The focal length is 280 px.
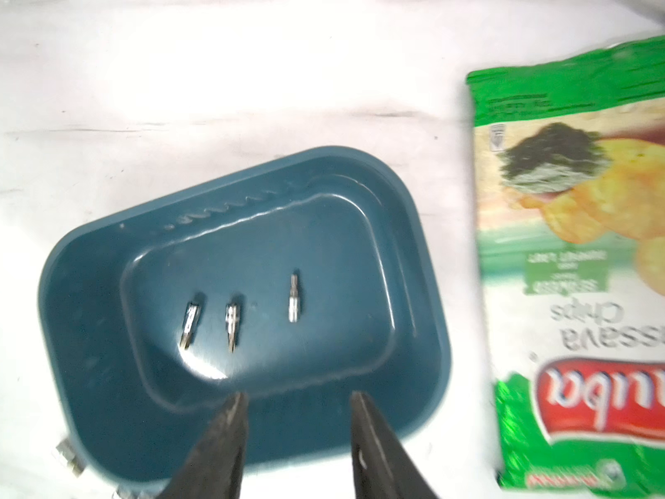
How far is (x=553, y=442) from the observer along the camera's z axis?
0.21m

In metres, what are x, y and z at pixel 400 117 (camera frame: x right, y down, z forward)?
(0.048, -0.091, 0.214)

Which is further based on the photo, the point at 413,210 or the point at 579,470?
the point at 579,470

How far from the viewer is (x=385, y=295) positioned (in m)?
0.22

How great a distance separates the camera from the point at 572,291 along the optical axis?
0.21 m

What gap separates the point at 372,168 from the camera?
157mm

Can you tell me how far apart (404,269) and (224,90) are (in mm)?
189

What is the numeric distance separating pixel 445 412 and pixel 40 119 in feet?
1.31

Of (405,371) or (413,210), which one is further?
(405,371)

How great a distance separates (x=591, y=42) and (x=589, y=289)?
0.16 metres

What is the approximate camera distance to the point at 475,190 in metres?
0.21

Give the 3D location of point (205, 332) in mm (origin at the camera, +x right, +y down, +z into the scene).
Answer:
(-104, 64, 218)

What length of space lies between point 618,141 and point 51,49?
0.43 metres

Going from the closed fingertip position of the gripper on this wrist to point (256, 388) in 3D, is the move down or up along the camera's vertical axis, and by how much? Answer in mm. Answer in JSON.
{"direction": "down", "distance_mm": 54}

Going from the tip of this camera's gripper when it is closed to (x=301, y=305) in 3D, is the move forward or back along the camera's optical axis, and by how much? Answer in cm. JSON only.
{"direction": "forward", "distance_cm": 12.4}

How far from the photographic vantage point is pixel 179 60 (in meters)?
0.21

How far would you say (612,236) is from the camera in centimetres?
20.4

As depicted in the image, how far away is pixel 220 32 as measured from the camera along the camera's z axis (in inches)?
8.25

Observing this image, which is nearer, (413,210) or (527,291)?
(413,210)

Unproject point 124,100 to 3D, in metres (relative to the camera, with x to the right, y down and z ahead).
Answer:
(-0.172, -0.115, 0.211)

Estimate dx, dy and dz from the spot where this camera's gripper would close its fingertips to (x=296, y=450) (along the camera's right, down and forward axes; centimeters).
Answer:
(-1.2, 6.5, 7.7)

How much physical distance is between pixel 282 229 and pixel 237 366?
0.11 metres

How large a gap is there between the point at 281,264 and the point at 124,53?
206 mm

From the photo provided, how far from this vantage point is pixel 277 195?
0.652 ft

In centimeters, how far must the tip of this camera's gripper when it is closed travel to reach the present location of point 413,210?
10.2
